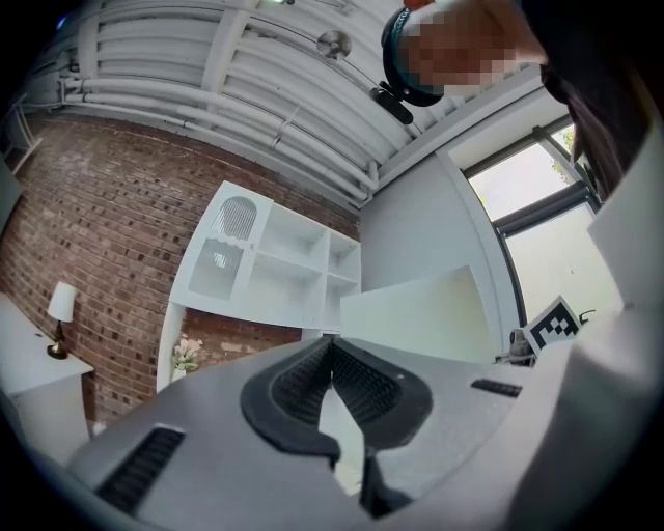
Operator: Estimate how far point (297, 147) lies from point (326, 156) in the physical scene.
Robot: 28 cm
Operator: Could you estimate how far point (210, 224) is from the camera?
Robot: 60 cm
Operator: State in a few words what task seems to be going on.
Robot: Handling a flat, pale panel with a gripper
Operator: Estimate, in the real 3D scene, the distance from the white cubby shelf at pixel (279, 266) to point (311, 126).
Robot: 142 cm
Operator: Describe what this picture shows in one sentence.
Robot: A wide-angle view from above a gripper shows a room with a brick wall, a white shelving unit, a small lamp on a white surface, a large window and exposed pipes on the ceiling, with a person's pixelated hand at the top.
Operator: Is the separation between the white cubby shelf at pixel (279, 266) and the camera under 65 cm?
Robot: no
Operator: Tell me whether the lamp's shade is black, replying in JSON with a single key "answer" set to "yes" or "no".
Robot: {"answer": "no"}
